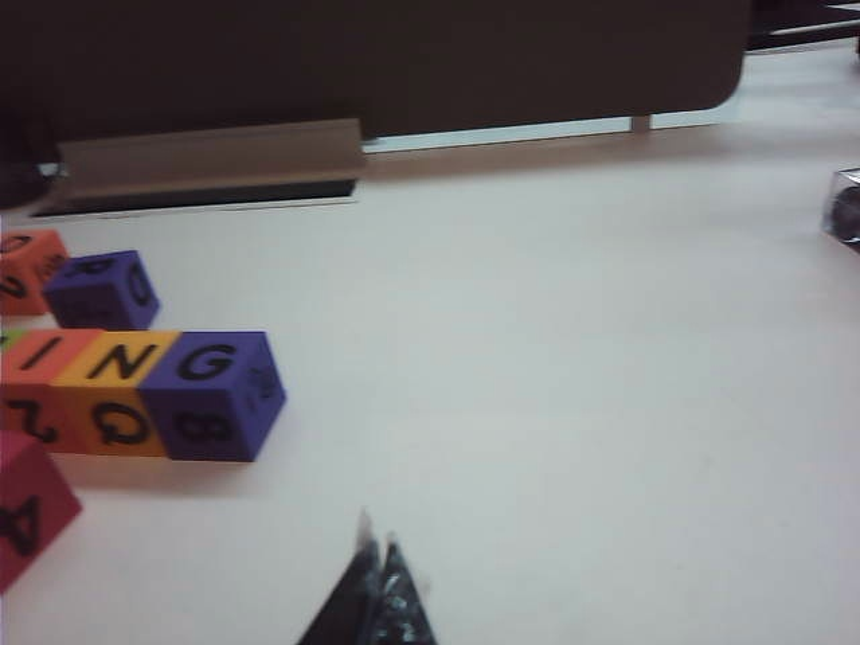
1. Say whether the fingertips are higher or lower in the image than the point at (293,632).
In the image, the fingertips appear higher than the point at (293,632).
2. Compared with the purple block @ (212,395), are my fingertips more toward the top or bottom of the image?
The fingertips are nearer the bottom of the image than the purple block @ (212,395).
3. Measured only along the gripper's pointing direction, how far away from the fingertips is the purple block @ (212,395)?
Around 17.7 cm to go.
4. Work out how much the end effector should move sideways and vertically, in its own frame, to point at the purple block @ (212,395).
It's 10.7 cm to the left and 11.0 cm down in the gripper's frame.
